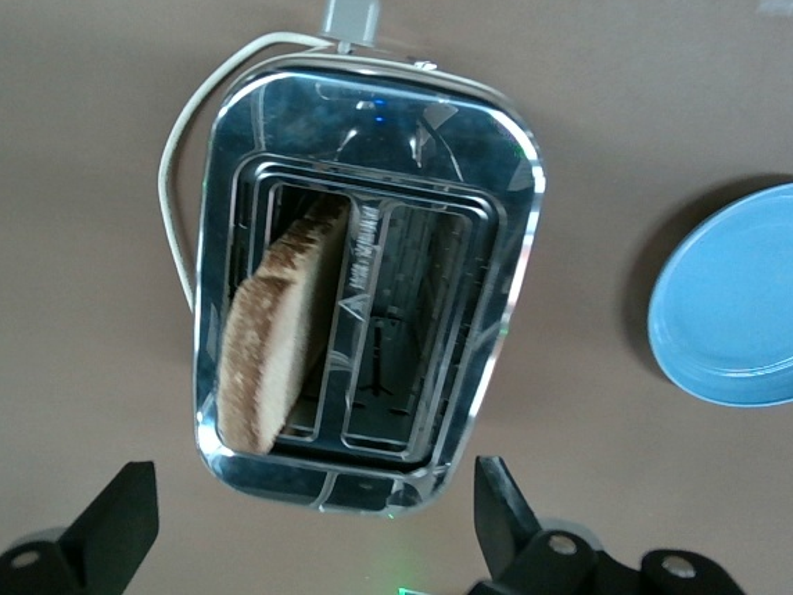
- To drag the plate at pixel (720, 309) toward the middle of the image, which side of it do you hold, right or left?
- Left.
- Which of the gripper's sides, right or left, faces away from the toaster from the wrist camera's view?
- Left.
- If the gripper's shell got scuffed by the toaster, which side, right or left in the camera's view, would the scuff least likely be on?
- Left.
